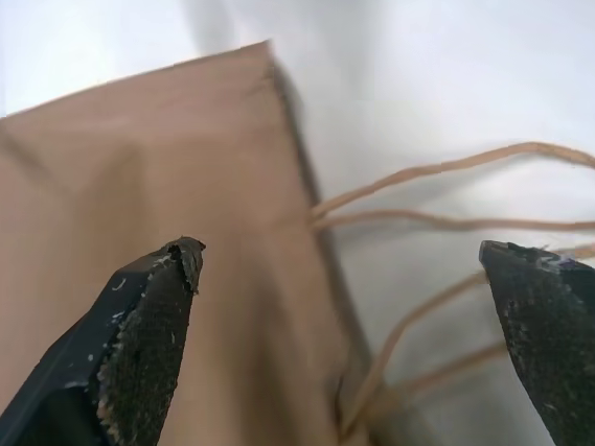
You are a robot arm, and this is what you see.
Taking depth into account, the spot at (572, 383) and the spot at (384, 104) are 0.13 m apart.
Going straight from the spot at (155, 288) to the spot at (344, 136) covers 0.12 m.
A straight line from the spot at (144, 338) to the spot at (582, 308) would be 0.07 m long.
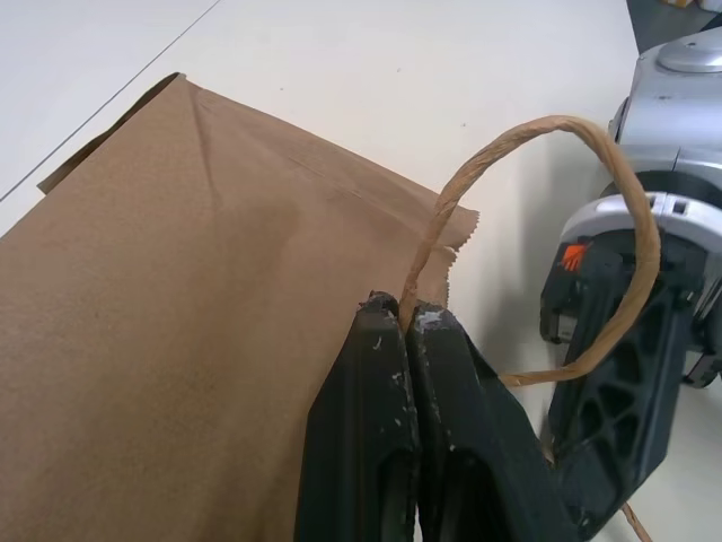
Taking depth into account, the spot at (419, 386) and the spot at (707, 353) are 0.14 m apart.
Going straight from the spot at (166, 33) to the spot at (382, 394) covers 0.41 m.
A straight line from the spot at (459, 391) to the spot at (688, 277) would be 0.10 m long.
